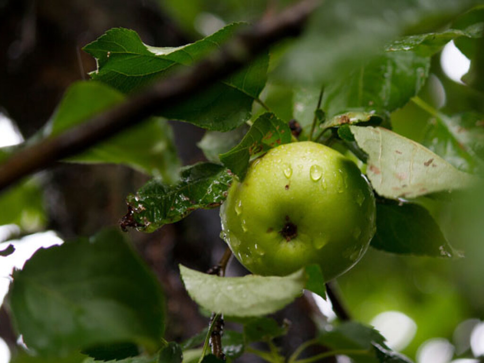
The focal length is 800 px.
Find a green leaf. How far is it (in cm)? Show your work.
Pixel: (163, 62)
Edge pixels: (83, 47), (256, 97)
Apparent size = √((256 - 83)² + (97 - 47)²) = 180 px
True size ≈ 7.6 cm
Depth = focal length × true size / apparent size = 800 × 7.6 / 180 = 33.8 cm
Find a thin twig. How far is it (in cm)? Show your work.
Pixel: (316, 114)
Edge pixels: (309, 141), (323, 87)
Apparent size = √((323 - 309)² + (141 - 87)²) = 56 px
True size ≈ 2.5 cm
Depth = focal length × true size / apparent size = 800 × 2.5 / 56 = 35.7 cm
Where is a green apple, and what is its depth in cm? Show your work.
Pixel: (300, 212)
Edge pixels: (221, 224), (374, 201)
Apparent size = √((374 - 221)² + (224 - 201)²) = 155 px
True size ≈ 6.1 cm
Depth = focal length × true size / apparent size = 800 × 6.1 / 155 = 31.5 cm
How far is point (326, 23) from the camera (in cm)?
22.3
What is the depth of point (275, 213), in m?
0.32
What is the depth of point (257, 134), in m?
0.33
